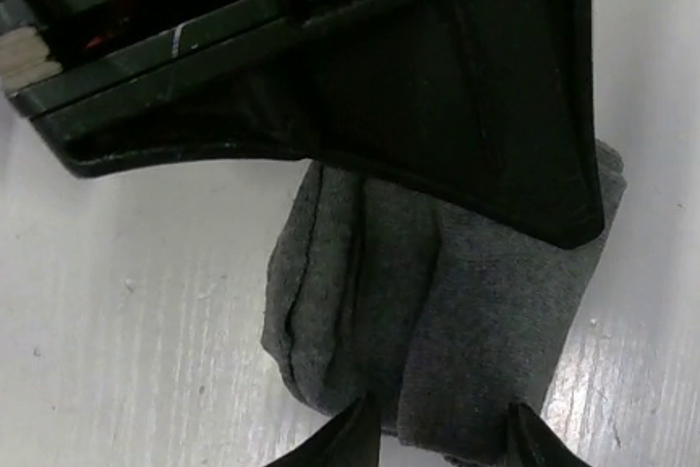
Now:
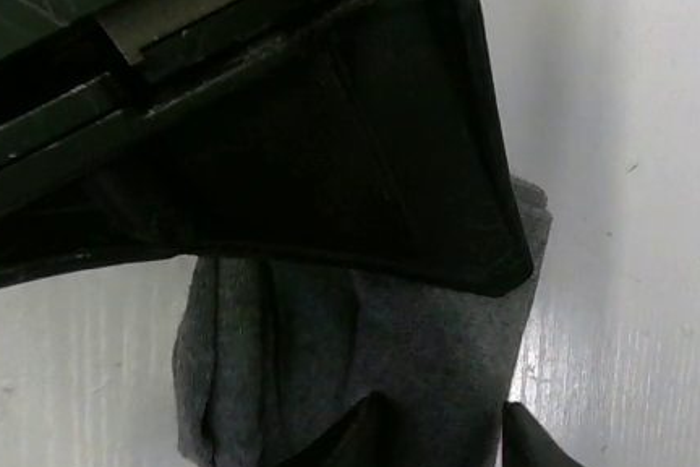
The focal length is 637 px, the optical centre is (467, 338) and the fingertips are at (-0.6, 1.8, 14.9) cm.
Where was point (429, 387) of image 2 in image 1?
[497, 317]
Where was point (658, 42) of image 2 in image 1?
out of view
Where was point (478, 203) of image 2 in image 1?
[562, 154]
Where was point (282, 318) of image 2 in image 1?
[368, 243]
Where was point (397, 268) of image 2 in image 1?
[483, 206]
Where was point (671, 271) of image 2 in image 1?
out of view
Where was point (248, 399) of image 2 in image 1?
[328, 306]
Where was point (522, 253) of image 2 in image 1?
[596, 209]
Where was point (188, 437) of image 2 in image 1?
[272, 330]
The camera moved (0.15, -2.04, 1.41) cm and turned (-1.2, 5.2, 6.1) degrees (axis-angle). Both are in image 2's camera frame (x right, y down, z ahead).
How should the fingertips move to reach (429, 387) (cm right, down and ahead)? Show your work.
Match in image 1: (497, 317)
Lens distortion: small
With the camera's turn undone = (497, 317) rotated by (1.2, -5.2, -6.1) degrees = (436, 304)
Shift in y = 304 − 387 = -83 px
Pixels from centre = 304 − 338 = -34 px
Depth = (focal length × move down − pixels from centre × move ahead) ÷ shift = (637 × (-2.04) − (-34) × 1.41) ÷ (-83) = (-1299.48 − (-47.94)) ÷ (-83) = -1251.54 ÷ (-83) = 15.1 cm
Right of the camera = (x − centre x) × depth ÷ focal length = (429 − 467) × 15.1 ÷ 637 = -0.9 cm
Down from the camera = (y − centre y) × depth ÷ focal length = (387 − 338) × 15.1 ÷ 637 = 1.2 cm
Offset = (right, down, depth) − fingertips = (-0.9, 1.2, 15.1) − (-0.6, 1.8, 14.9) = (-0.3, -0.6, 0.2) cm
Would closing now pinch that exact spot? maybe
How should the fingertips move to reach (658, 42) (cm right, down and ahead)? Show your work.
Match in image 1: out of view, so can't triangulate
Depth by eye ≈ 17.8 cm
Right of the camera = (x − centre x) × depth ÷ focal length = (658 − 467) × 17.8 ÷ 637 = 5.3 cm
Down from the camera = (y − centre y) × depth ÷ focal length = (42 − 338) × 17.8 ÷ 637 = -8.3 cm
Offset = (right, down, depth) − fingertips = (5.3, -8.3, 17.8) − (-0.6, 1.8, 14.9) = (5.9, -10.1, 2.9) cm
Would closing now pinch that exact spot? no
